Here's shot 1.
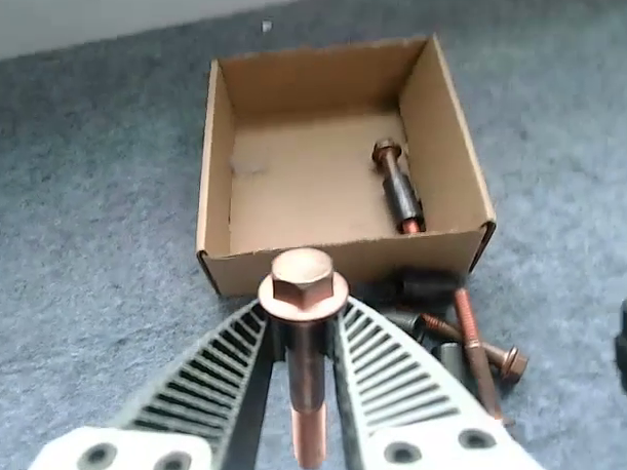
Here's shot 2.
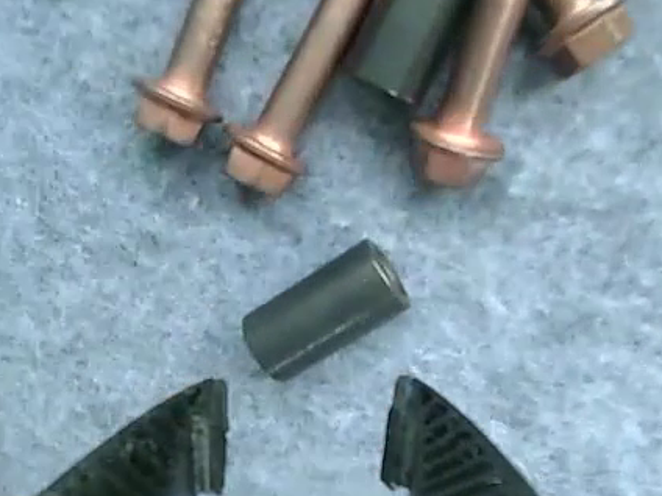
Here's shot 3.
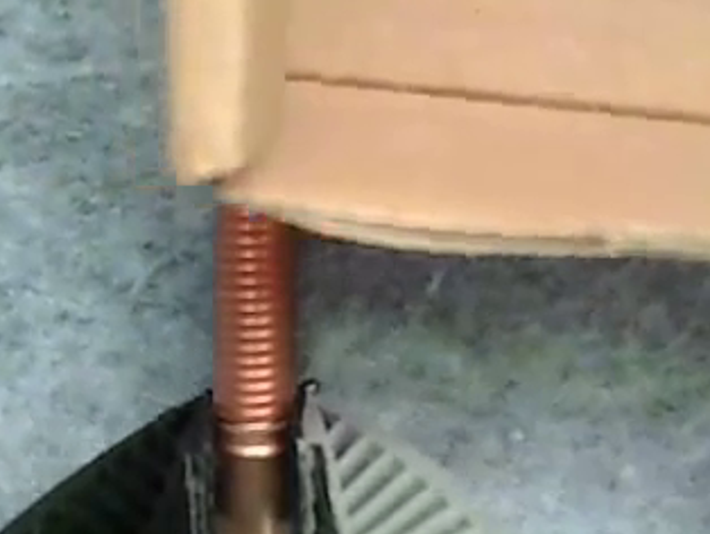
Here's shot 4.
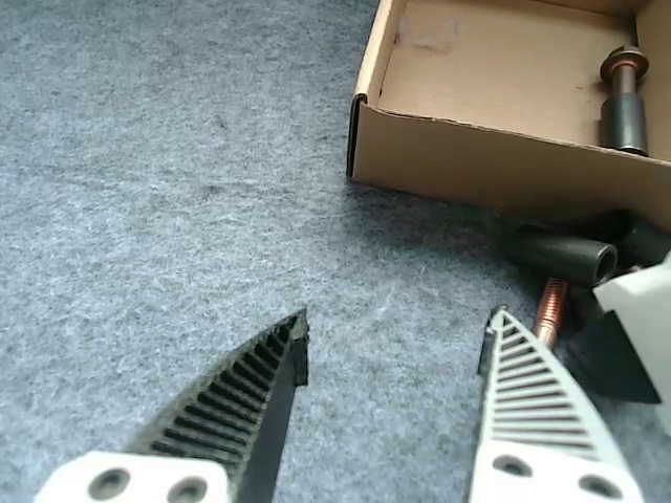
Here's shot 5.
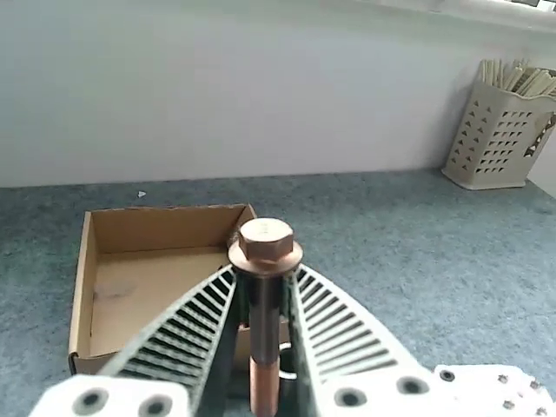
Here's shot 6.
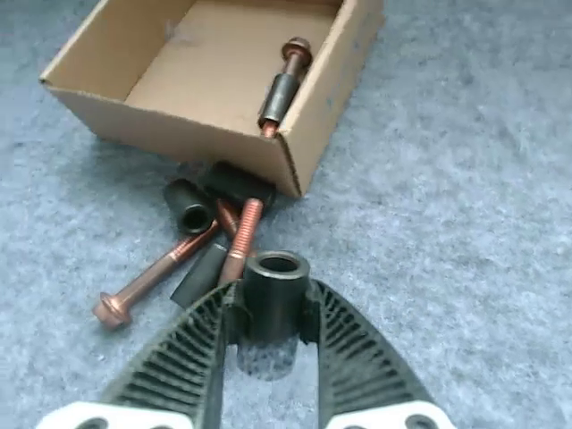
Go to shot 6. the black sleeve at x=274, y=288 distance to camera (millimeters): 109
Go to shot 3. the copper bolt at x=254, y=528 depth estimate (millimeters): 116
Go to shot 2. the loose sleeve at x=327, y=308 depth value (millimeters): 150
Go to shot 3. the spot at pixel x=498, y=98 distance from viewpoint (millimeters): 115
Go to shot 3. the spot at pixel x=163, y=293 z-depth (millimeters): 121
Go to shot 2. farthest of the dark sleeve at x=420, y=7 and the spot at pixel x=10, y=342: spot at pixel x=10, y=342
